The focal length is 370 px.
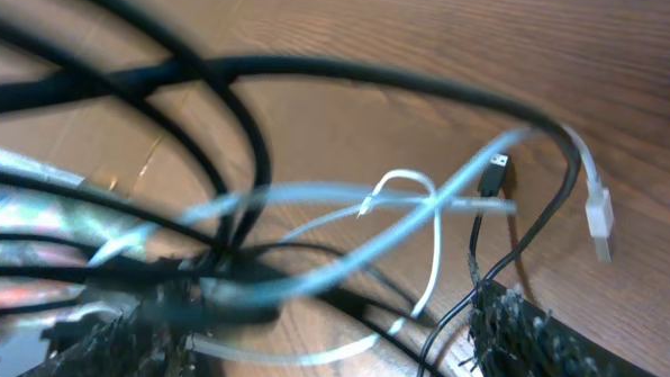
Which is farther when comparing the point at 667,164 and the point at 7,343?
the point at 7,343

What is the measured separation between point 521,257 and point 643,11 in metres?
0.197

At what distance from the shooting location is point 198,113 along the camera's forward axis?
0.756m

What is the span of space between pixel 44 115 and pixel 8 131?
7.0 centimetres

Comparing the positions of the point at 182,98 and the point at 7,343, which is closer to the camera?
the point at 7,343

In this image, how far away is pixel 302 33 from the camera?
1.907ft

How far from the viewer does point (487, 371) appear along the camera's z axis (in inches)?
3.16

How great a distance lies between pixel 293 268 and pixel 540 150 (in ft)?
0.881

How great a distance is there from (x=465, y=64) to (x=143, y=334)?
356 millimetres

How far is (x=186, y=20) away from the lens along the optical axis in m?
0.774

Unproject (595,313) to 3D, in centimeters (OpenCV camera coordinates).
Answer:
(15.8, 7.6, 22.6)

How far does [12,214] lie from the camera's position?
0.772 m

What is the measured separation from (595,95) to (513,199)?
94 mm

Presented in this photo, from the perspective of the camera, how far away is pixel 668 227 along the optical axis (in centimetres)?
21.8

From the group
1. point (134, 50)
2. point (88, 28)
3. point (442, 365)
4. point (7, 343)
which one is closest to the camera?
point (442, 365)

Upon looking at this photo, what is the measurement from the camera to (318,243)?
39.9 centimetres

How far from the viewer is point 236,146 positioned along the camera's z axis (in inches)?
23.36

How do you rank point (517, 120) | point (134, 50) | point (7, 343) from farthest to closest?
1. point (134, 50)
2. point (7, 343)
3. point (517, 120)

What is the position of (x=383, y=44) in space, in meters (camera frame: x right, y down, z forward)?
(0.059, -0.174, 0.440)

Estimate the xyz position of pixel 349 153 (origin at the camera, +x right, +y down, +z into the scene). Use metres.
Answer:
(0.015, -0.040, 0.415)

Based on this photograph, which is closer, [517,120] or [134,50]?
[517,120]

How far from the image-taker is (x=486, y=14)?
1.168ft

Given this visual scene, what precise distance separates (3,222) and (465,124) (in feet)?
3.154
